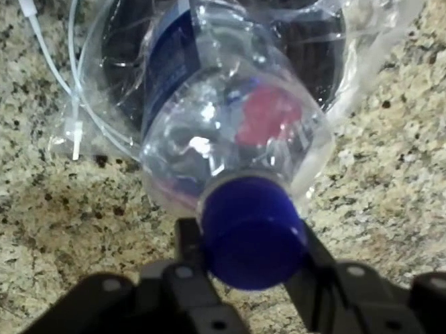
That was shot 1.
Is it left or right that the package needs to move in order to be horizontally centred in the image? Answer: Left.
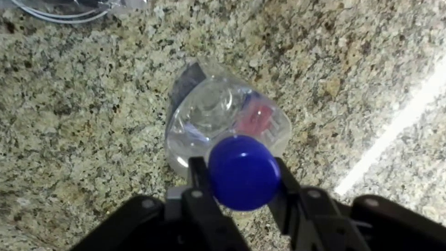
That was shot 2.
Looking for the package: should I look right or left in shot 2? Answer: Left.
